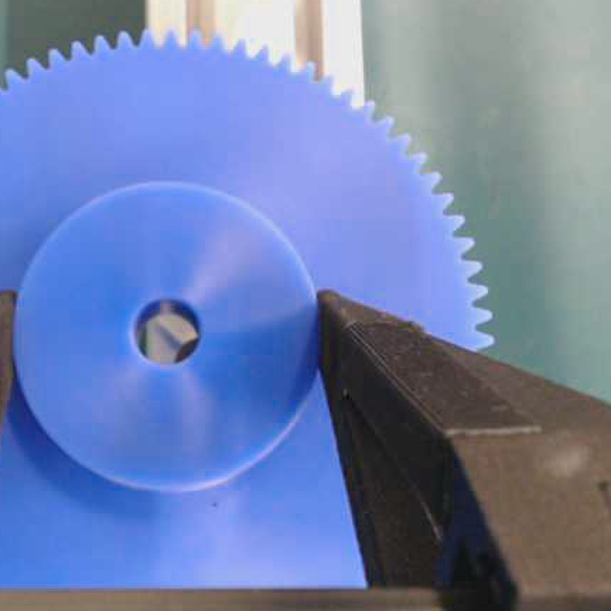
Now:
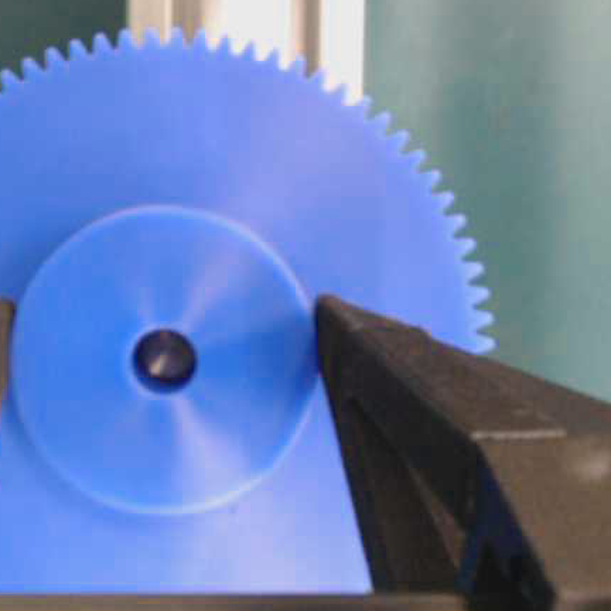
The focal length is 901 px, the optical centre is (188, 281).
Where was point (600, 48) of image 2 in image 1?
out of view
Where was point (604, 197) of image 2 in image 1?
out of view
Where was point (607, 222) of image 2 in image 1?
out of view
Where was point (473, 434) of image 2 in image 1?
on the gripper
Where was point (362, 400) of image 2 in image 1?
on the gripper
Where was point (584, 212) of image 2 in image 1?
out of view
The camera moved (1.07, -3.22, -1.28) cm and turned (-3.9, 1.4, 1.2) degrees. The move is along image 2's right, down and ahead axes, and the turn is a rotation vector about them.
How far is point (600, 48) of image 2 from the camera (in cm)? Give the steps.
In image 1: out of view, so can't triangulate
Depth by eye ≈ 22.6 cm
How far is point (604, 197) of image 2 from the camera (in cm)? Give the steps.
In image 1: out of view, so can't triangulate
Depth by eye ≈ 23.1 cm
